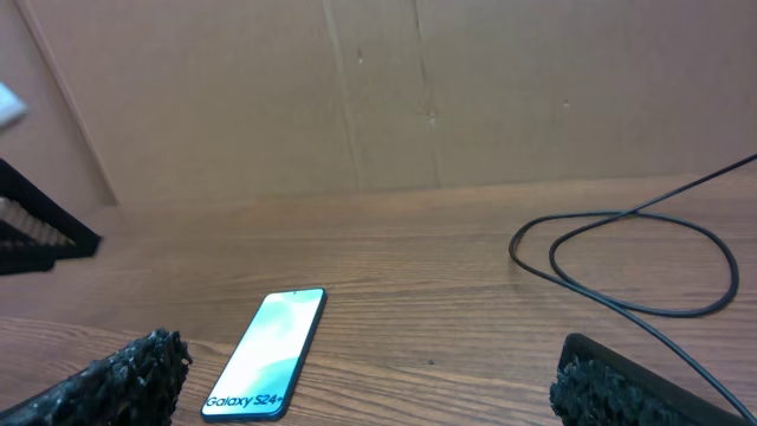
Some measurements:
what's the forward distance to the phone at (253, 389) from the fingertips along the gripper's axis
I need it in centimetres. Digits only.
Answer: 16.0
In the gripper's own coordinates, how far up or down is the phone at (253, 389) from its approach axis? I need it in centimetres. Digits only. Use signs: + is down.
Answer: 20.3
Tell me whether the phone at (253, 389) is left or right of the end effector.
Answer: left
